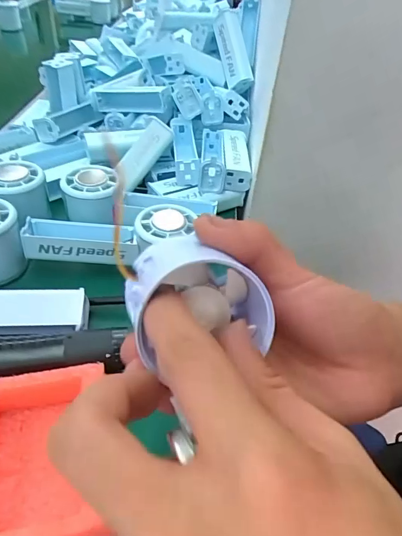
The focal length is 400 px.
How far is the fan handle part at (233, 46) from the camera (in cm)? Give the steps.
Edge pixels: (223, 10), (244, 92)
True span ≈ 11.5 cm
Span in the image = sqrt((244 - 223)^2 + (92 - 10)^2) = 85 px
Depth = focal length * true span / span in the image = 400 * 11.5 / 85 = 54.1 cm
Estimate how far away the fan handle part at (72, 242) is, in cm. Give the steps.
Edge pixels: (20, 238), (137, 246)
True span ≈ 10.4 cm
Span in the image = sqrt((137 - 20)^2 + (246 - 238)^2) = 117 px
Depth = focal length * true span / span in the image = 400 * 10.4 / 117 = 35.6 cm
